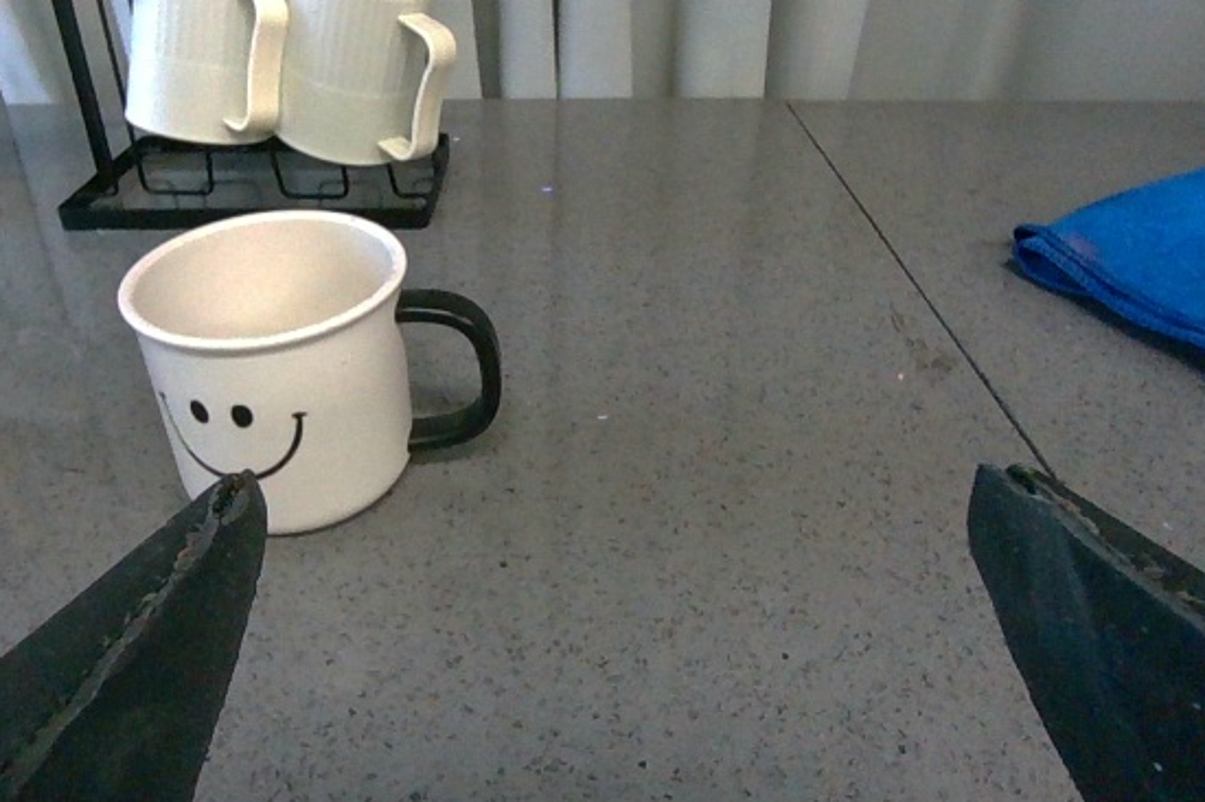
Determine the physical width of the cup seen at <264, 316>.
That'd be about 10.9 centimeters.
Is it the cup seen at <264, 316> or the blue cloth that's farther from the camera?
Farther: the blue cloth
